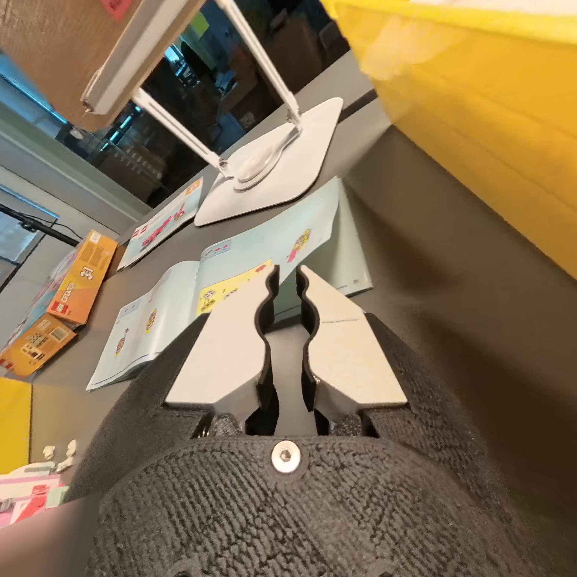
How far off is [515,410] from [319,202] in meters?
0.189

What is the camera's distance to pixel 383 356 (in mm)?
77

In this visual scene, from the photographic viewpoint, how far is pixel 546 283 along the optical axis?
10.6 centimetres

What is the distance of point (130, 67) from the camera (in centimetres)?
22.5

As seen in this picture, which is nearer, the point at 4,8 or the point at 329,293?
the point at 329,293

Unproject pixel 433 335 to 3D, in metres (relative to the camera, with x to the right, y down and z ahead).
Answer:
(0.073, 0.024, 0.122)

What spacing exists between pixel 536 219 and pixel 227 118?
4.273 metres

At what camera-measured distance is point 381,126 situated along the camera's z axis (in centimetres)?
22.6

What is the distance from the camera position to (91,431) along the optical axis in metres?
0.269

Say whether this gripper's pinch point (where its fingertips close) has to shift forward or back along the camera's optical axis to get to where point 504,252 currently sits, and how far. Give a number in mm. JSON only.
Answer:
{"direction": "back", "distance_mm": 32}

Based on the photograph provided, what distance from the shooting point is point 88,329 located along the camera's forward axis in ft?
1.432

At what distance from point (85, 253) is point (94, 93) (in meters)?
0.400

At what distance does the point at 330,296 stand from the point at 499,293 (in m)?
0.082

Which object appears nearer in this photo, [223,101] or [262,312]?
[262,312]

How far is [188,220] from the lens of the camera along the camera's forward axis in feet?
1.331

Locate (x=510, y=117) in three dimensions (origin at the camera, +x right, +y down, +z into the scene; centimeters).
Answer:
(6.4, -5.0, 7.0)

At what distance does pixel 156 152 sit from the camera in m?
3.595

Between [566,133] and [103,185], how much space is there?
395.1cm

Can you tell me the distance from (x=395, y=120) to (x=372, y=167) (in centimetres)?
3.9

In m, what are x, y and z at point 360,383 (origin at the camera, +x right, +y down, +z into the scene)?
(0.020, 0.027, 0.069)

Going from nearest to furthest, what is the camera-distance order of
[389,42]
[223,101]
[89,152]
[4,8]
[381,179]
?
[389,42]
[381,179]
[4,8]
[223,101]
[89,152]

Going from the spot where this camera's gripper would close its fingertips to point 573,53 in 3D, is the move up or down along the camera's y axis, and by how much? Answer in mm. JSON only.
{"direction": "up", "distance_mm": 28}

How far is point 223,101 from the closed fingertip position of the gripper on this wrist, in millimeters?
3099

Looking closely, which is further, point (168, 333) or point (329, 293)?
point (168, 333)

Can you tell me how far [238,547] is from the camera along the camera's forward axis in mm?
39

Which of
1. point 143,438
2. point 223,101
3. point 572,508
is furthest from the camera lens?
point 223,101

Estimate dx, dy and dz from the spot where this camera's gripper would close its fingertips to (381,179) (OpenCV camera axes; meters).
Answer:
(0.075, -0.073, 0.040)
